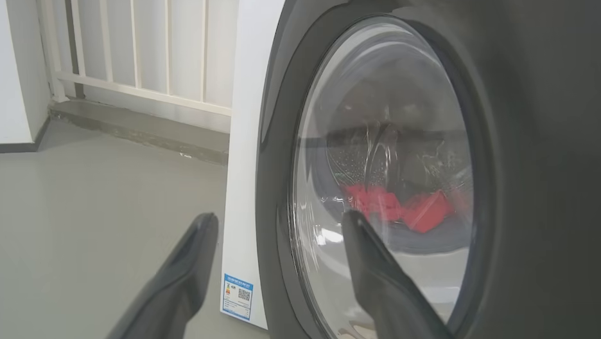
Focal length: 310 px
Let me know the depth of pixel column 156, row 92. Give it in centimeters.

Roughly 155.1 cm.

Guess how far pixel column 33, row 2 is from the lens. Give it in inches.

Roughly 54.7 in.

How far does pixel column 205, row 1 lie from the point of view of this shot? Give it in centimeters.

Roughly 134.6 cm.

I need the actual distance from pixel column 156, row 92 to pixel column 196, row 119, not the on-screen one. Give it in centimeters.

Roughly 23.3 cm.

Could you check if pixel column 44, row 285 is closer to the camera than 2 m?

Yes.

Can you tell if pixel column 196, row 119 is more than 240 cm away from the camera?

No.

